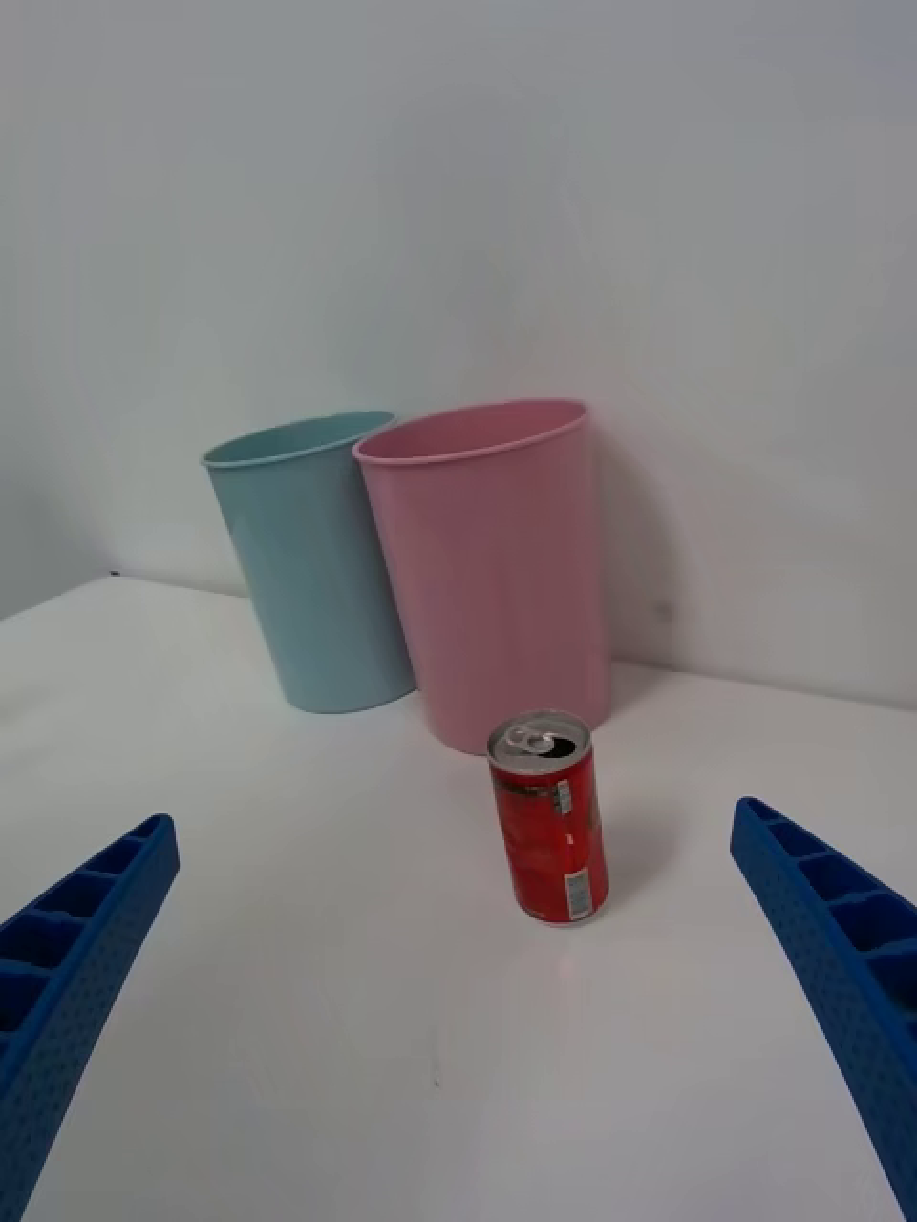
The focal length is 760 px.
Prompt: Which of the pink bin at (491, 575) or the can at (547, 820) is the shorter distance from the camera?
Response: the can

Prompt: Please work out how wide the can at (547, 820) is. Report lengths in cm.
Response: 5.0 cm

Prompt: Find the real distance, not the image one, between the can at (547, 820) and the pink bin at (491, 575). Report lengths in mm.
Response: 175 mm

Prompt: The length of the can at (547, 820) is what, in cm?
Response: 11.2 cm

